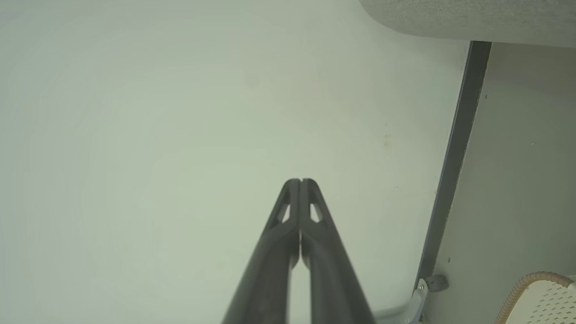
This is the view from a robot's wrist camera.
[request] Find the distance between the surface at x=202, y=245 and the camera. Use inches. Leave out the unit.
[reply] 27.1
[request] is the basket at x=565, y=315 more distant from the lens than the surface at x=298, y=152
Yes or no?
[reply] No.
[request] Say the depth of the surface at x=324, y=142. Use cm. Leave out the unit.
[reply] 60.2
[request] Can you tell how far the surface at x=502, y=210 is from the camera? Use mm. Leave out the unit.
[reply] 536
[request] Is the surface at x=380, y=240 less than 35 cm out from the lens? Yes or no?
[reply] No.
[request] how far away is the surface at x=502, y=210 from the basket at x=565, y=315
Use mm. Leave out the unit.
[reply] 232
